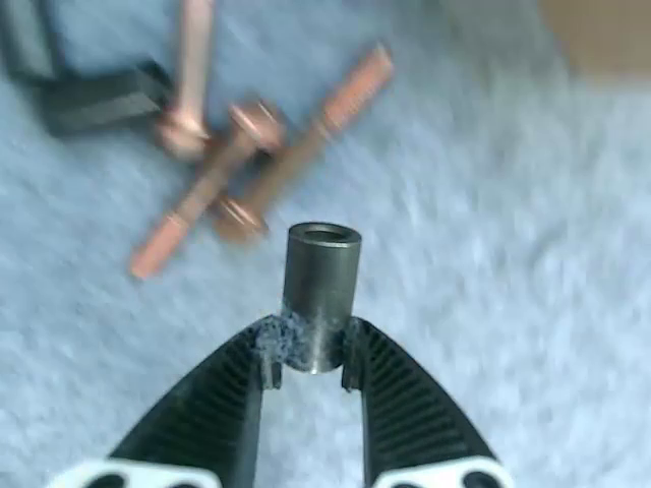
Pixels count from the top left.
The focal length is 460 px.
Using depth, how far is the surface at (534,131) from the dark sleeve at (321,275)? Tell me briefly.

Close to 9.0 centimetres.

So how far away from us is the dark sleeve at (321,275) in this picture? Tell me briefly.

Roughly 10.0 centimetres.

The surface at (205,43): more than 20 centimetres from the lens or not? Yes or no?

no

Give me the range from the camera to the surface at (183,215). Tell me briefly.

14.7 centimetres or so.

camera to the surface at (534,131) distance pls
Tell me briefly.

Maybe 14.5 centimetres.

Give the depth of the surface at (301,104) relative to the camera. Tell me briefly.

The surface at (301,104) sits about 14.3 centimetres away.

For this photo, is the surface at (167,49) or the surface at (176,288) closer to the camera? Tell me briefly.

The surface at (167,49) is closest.

